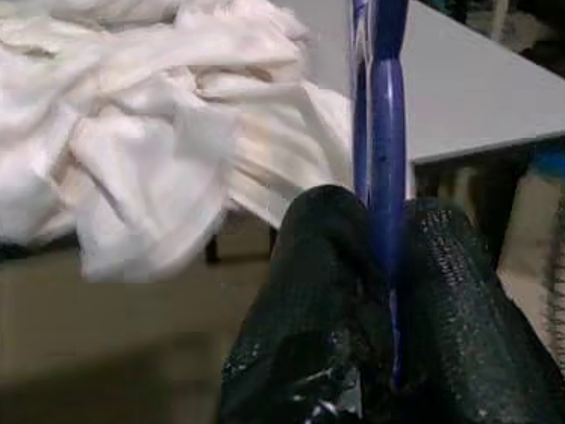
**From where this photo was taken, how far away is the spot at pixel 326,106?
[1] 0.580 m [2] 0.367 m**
[2] 0.367 m

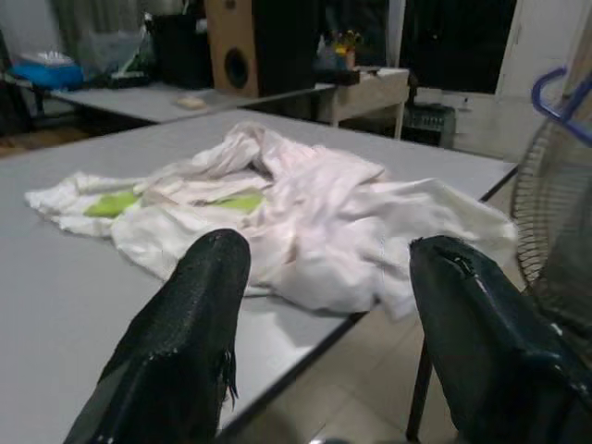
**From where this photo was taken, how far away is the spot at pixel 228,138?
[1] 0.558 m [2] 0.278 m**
[1] 0.558 m

